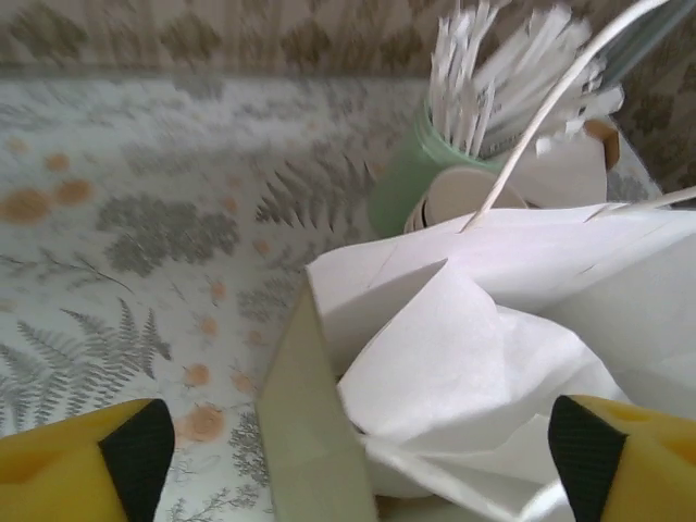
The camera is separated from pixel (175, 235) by 407mm.
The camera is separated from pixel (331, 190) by 482mm.
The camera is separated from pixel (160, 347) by 359mm.
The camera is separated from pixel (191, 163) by 448mm.
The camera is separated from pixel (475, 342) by 185mm.
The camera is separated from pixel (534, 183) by 521mm.
